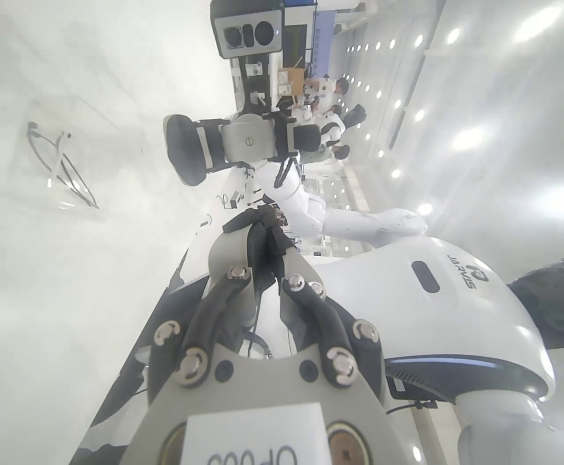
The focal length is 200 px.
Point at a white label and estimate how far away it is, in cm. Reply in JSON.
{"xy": [288, 435], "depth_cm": 4.5}
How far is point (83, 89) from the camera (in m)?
0.211
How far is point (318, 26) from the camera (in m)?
4.782
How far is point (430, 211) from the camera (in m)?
4.289
